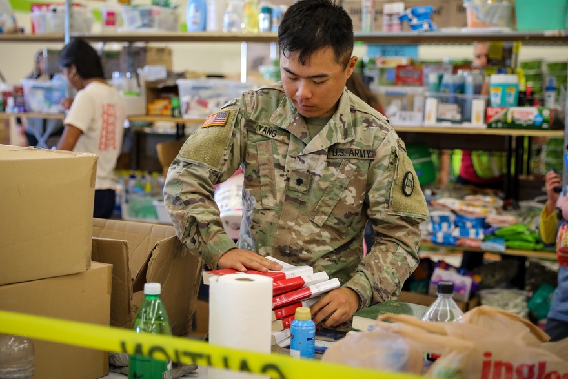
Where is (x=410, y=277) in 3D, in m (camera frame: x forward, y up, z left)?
(4.21, -0.60, -0.86)

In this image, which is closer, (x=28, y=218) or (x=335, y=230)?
(x=28, y=218)

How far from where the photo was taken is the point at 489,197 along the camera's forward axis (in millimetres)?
4066

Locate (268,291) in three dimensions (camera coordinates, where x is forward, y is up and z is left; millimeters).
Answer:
(1286, -211, 31)

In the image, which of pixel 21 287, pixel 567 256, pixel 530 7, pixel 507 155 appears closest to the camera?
pixel 21 287

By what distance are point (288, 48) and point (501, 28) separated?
7.33ft

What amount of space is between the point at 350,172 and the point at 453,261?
19.4 ft

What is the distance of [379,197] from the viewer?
6.46ft

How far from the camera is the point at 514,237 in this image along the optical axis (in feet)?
12.2

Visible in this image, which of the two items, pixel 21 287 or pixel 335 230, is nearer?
pixel 21 287

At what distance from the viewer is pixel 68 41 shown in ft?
15.1

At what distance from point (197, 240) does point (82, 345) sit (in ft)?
2.46

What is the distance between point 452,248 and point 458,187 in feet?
2.32

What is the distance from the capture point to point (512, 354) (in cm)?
109

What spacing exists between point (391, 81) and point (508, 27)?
0.84 meters

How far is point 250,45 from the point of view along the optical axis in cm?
1010

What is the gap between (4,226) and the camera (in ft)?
4.72

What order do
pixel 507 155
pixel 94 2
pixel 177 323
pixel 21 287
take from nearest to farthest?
pixel 21 287 → pixel 177 323 → pixel 507 155 → pixel 94 2

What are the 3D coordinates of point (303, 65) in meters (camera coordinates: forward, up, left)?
(1.81, 0.36, -0.06)

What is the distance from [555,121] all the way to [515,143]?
2.26 ft

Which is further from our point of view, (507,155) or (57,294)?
(507,155)

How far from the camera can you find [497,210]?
4.00 metres

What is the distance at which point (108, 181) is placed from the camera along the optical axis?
13.4ft
